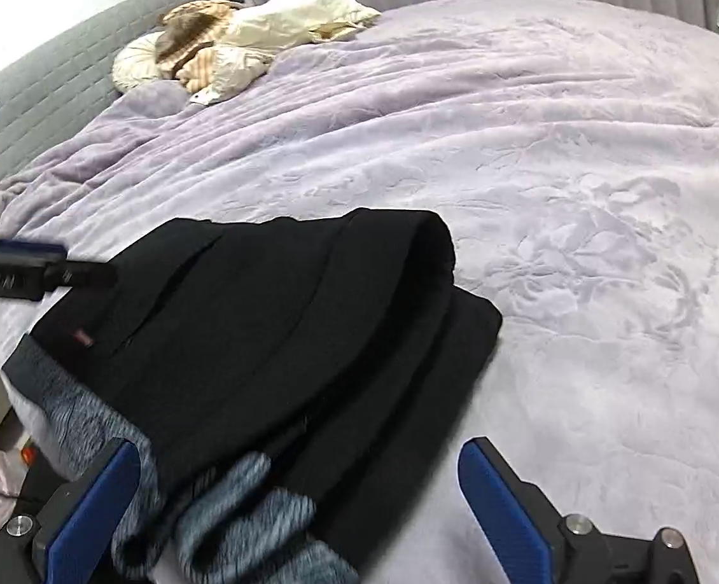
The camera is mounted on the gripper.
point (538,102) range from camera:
36.4 centimetres
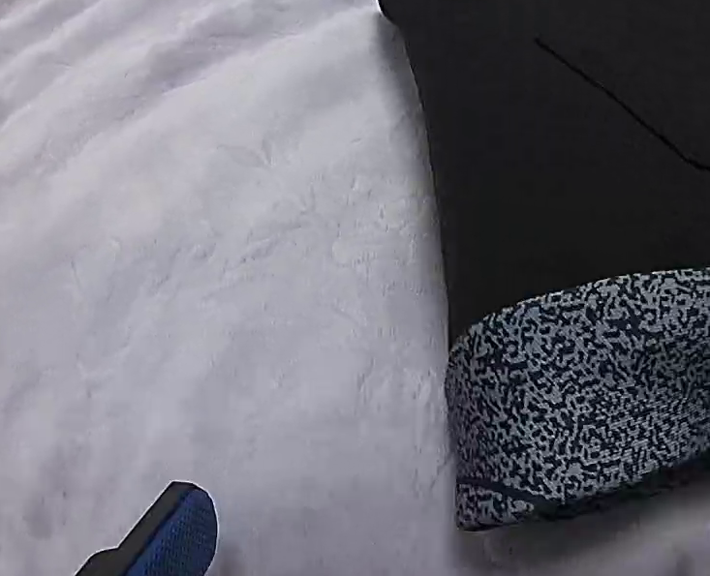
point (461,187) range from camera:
13.9 centimetres
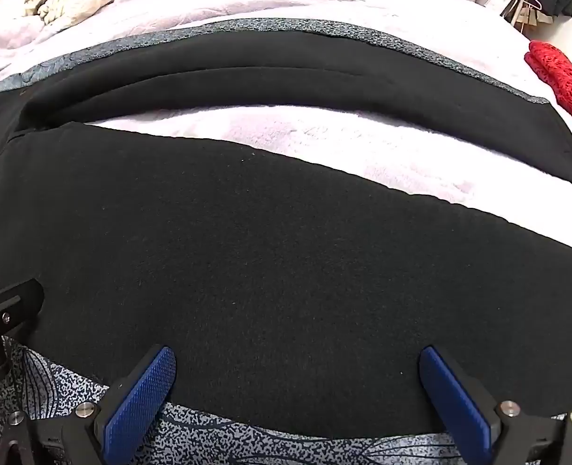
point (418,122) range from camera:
20.1 centimetres
